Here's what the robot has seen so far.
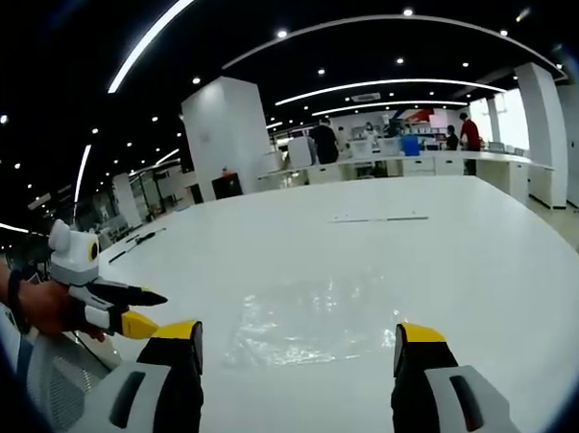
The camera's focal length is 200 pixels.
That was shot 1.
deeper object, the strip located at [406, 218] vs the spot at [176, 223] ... The spot at [176, 223].
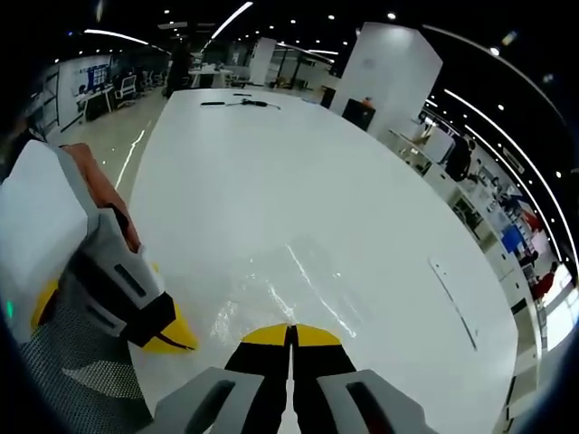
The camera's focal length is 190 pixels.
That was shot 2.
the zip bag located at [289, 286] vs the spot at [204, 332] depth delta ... 0.07 meters.
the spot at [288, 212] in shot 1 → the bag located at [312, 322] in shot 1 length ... 0.56 meters.
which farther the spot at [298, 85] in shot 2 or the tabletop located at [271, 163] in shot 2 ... The spot at [298, 85] in shot 2.
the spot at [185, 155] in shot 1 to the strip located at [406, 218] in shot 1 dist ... 3.52 meters.
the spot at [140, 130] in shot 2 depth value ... 2.06 meters.
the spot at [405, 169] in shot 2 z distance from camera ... 0.85 meters.
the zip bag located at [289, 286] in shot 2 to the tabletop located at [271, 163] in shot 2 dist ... 0.32 meters.
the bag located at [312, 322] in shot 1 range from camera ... 0.25 meters.
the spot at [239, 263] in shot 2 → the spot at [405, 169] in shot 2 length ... 0.99 meters.
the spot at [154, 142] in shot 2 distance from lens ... 0.40 meters.
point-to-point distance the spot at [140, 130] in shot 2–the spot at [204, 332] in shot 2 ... 3.48 meters.
